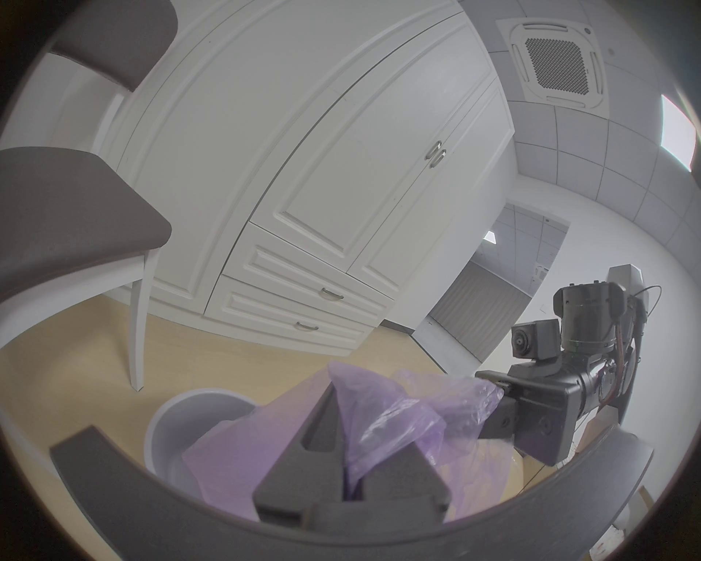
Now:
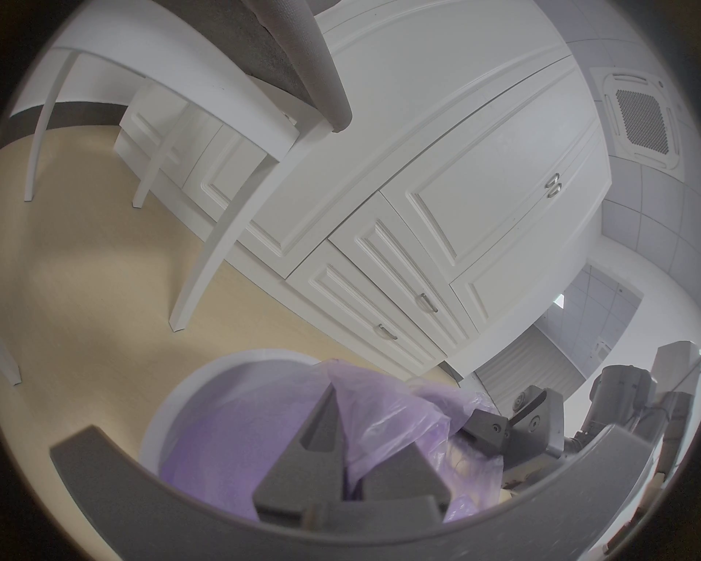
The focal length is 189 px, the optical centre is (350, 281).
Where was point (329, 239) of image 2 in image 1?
[223, 273]
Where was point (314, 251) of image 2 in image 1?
[215, 286]
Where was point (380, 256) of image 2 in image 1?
[271, 272]
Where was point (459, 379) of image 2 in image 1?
[411, 332]
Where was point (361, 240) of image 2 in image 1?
[250, 265]
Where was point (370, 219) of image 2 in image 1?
[250, 246]
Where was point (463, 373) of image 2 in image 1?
[412, 325]
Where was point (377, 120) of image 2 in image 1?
[228, 158]
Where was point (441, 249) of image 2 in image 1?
[326, 248]
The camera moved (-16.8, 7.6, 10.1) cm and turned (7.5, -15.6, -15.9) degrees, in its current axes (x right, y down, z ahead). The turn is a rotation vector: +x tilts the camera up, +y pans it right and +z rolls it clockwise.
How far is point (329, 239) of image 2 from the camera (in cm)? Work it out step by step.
In image 1: (223, 273)
Lens distortion: too large to triangulate
Depth by eye: about 49.7 cm
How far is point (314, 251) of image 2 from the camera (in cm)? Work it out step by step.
In image 1: (215, 286)
Lens distortion: too large to triangulate
Depth by eye: about 51.3 cm
